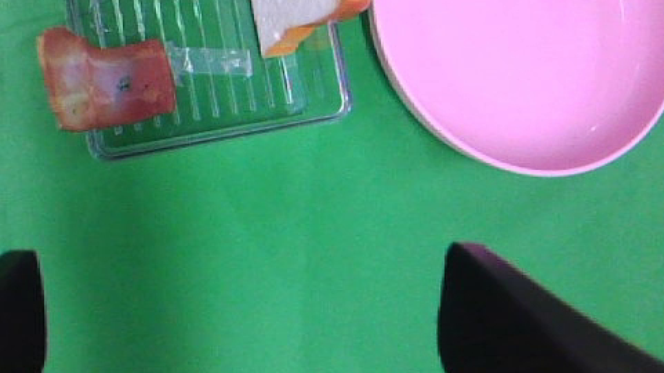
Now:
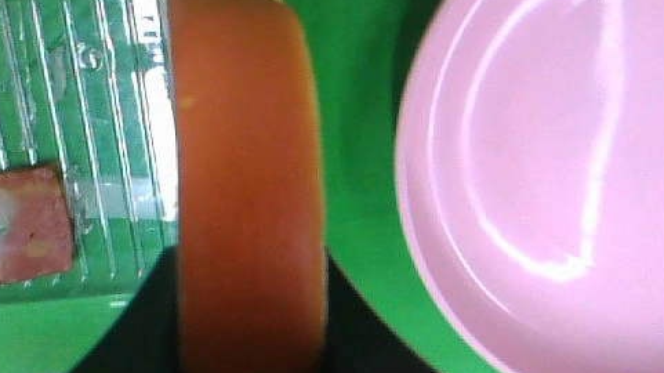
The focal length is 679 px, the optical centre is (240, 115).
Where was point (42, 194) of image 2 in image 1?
[153, 57]
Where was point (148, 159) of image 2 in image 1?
[217, 35]
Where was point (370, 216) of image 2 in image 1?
[354, 67]
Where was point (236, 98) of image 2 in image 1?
moved
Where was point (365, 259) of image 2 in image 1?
[354, 96]
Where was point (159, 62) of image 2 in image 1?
out of view
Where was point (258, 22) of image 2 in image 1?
moved
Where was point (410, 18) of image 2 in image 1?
out of view
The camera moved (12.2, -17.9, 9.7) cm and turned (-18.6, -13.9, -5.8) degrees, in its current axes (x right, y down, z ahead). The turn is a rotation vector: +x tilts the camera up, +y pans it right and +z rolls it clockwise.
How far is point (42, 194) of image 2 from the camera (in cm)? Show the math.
Same point in image 1: (153, 57)
Lens distortion: small
Corrected for the turn = (153, 57) rotated by (18.6, 13.9, 5.8) degrees = (338, -181)
Disparity in y = -181 - 194 = -375 px
Pixels from centre = -181 - 115 = -296 px
Depth = (focal length · move down - pixels from centre · move ahead) / disparity = (679 · (-17.9) - (-296) · 9.7) / (-375) = (-12154.1 - (-2871.2)) / (-375) = -9282.9 / (-375) = 24.8 cm
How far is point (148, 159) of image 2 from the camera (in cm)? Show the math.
Same point in image 1: (217, 35)
Lens distortion: small
Corrected for the turn = (217, 35) rotated by (18.6, 13.9, 5.8) degrees = (413, -205)
Disparity in y = -205 - 159 = -364 px
Pixels from centre = -205 - 115 = -320 px
Depth = (focal length · move down - pixels from centre · move ahead) / disparity = (679 · (-17.9) - (-320) · 9.7) / (-364) = (-12154.1 - (-3104)) / (-364) = -9050.1 / (-364) = 24.9 cm
